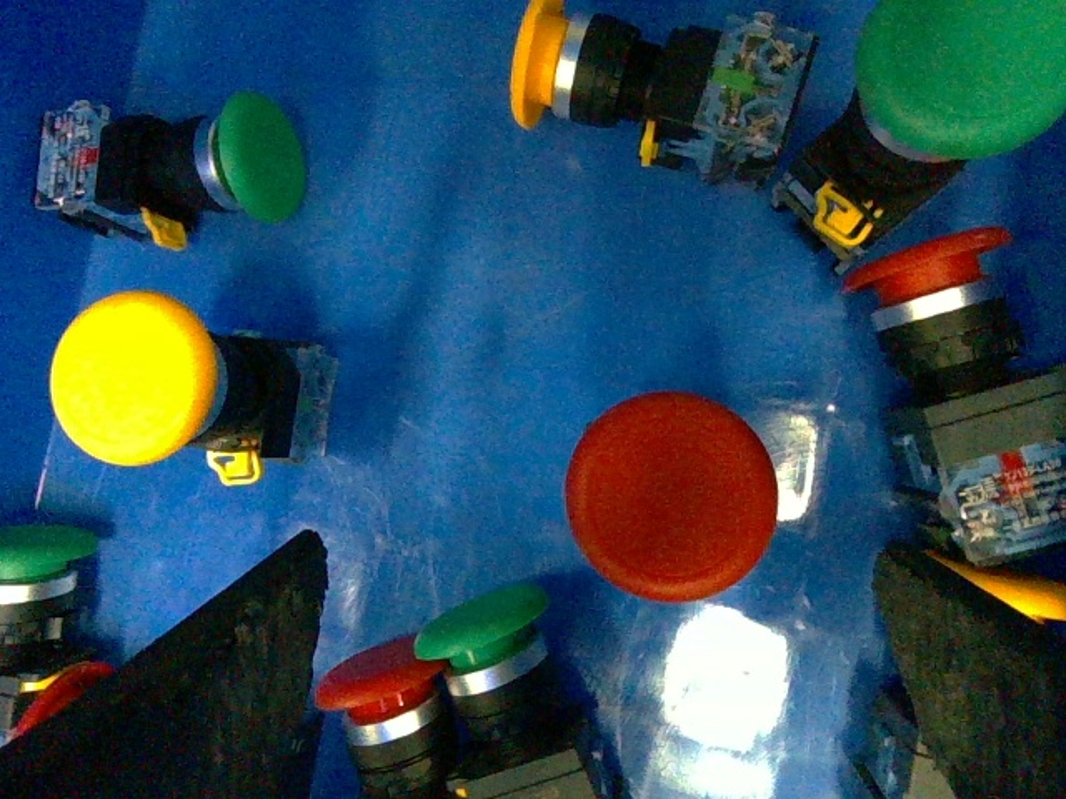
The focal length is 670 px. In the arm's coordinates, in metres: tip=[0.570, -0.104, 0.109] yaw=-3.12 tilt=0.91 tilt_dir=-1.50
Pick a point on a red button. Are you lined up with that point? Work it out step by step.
Red button: at (672, 495)
Going straight down, the gripper lands at: (584, 569)
Gap right in the image ~ 0.015 m
Gap up in the image ~ 0.013 m
Image right, in the arm's axes = (cos(yaw), sin(yaw)) = (cos(-3.12), sin(-3.12)) = (-1.000, -0.022)
Image up, in the arm's axes = (-sin(yaw), cos(yaw)) = (0.022, -1.000)
Move = gap right * image right + gap up * image up = 0.015 * (-1.000, -0.022) + 0.013 * (0.022, -1.000) = (-0.015, -0.013) m
New position = tip + move = (0.570, -0.104) + (-0.015, -0.013) = (0.555, -0.117) m
Distance to move = sqrt((-0.015)**2 + (-0.013)**2) = 0.01985 m
Lined up (within 0.02 m)? 0.01985 < 0.02, so yes
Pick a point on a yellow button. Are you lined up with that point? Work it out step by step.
Yellow button: at (130, 377)
Going straight down, the gripper lands at: (584, 569)
Gap right in the image ~ -0.097 m
Gap up in the image ~ 0.041 m
Image right, in the arm's axes = (cos(yaw), sin(yaw)) = (cos(-3.12), sin(-3.12)) = (-1.000, -0.022)
Image up, in the arm's axes = (-sin(yaw), cos(yaw)) = (0.022, -1.000)
Move = gap right * image right + gap up * image up = -0.097 * (-1.000, -0.022) + 0.041 * (0.022, -1.000) = (0.098, -0.039) m
New position = tip + move = (0.570, -0.104) + (0.098, -0.039) = (0.668, -0.143) m
Distance to move = sqrt(0.098**2 + (-0.039)**2) = 0.105 m
Lined up (within 0.02 m)? 0.105 >= 0.02, so no
